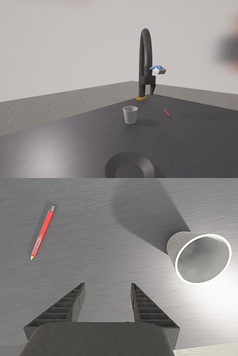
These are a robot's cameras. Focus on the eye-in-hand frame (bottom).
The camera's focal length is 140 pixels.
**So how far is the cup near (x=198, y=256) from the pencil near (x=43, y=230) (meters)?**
0.279 m

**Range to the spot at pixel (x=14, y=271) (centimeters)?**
28.9 cm

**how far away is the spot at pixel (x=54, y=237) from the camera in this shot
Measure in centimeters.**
26.0 cm

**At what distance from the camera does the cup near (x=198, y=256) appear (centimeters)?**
25.4 cm

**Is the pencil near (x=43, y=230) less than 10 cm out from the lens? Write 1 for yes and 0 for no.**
0

